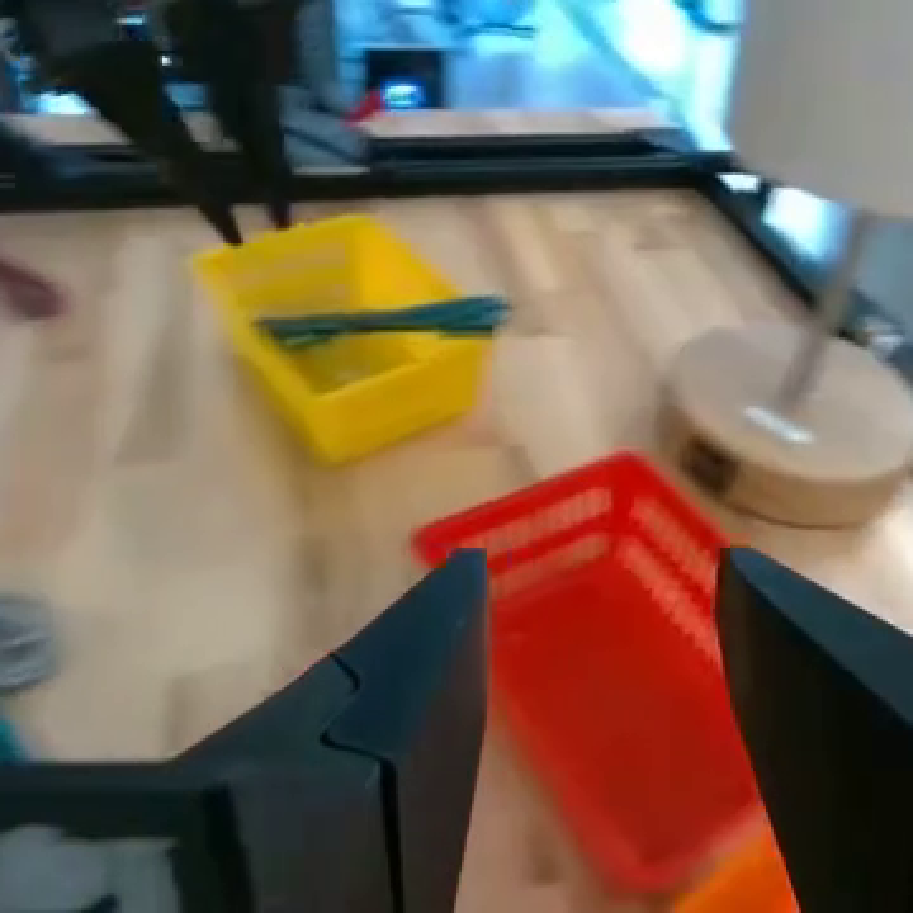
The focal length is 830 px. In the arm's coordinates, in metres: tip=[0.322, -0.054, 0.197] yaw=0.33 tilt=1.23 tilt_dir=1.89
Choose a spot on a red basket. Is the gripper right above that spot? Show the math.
Red basket: at (599, 645)
Where the gripper would land: below the image
Offset right in the image ≈ 0.021 m
Offset up in the image ≈ 0.144 m
Image right, in the arm's axes = (cos(yaw), sin(yaw)) = (cos(0.33), sin(0.33)) = (0.946, 0.324)
Image up, in the arm's axes = (-sin(yaw), cos(yaw)) = (-0.324, 0.946)
Move = offset right · image right + offset up · image up = 0.021 · (0.946, 0.324) + 0.144 · (-0.324, 0.946) = (-0.027, 0.143) m
New position = tip + move = (0.322, -0.054) + (-0.027, 0.143) = (0.295, 0.089) m
Distance to move = √((-0.027)² + 0.143²) = 0.146 m
Lined up (within 0.02 m)? 0.146 ≥ 0.02, so no
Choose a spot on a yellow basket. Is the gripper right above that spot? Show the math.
Yellow basket: at (346, 330)
Where the gripper would land: below the image
Offset right in the image ≈ -0.116 m
Offset up in the image ≈ 0.322 m
Image right, in the arm's axes = (cos(yaw), sin(yaw)) = (cos(0.33), sin(0.33)) = (0.946, 0.324)
Image up, in the arm's axes = (-sin(yaw), cos(yaw)) = (-0.324, 0.946)
Move = offset right · image right + offset up · image up = -0.116 · (0.946, 0.324) + 0.322 · (-0.324, 0.946) = (-0.214, 0.267) m
New position = tip + move = (0.322, -0.054) + (-0.214, 0.267) = (0.108, 0.213) m
Distance to move = √((-0.214)² + 0.267²) = 0.342 m
Lined up (within 0.02 m)? 0.342 ≥ 0.02, so no
